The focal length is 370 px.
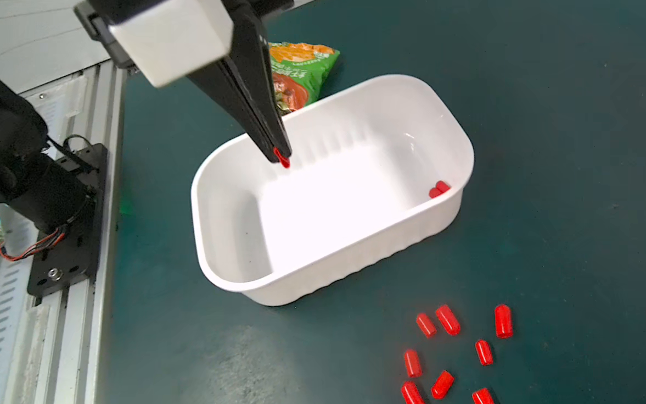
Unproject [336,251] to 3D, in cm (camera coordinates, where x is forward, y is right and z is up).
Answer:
(29.6, 1.3, -3.8)

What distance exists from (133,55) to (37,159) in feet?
1.24

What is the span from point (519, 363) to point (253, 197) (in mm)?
313

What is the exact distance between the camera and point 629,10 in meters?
0.47

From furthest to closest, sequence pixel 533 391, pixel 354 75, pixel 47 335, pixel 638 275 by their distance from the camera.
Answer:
pixel 354 75 > pixel 47 335 > pixel 638 275 > pixel 533 391

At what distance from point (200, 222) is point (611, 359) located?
35.9 cm

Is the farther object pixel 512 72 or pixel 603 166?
pixel 512 72

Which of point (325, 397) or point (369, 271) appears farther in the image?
point (369, 271)

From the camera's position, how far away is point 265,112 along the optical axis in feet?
0.75

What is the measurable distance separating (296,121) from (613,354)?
1.141 feet

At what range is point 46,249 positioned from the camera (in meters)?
0.47

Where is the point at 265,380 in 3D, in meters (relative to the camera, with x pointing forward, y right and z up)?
(0.318, -0.047, -0.145)

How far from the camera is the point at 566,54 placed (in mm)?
456

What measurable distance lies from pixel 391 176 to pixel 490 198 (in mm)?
108

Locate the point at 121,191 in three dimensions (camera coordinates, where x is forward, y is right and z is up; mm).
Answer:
(521, -255, 10)

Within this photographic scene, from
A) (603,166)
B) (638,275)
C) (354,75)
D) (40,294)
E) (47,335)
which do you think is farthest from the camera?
(354,75)

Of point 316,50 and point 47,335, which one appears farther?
point 316,50

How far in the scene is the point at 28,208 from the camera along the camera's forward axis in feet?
1.48

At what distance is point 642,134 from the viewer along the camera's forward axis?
356mm

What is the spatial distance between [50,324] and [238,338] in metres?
0.21

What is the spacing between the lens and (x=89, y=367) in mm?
374

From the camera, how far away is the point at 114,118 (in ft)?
2.02

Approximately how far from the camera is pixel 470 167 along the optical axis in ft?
0.99
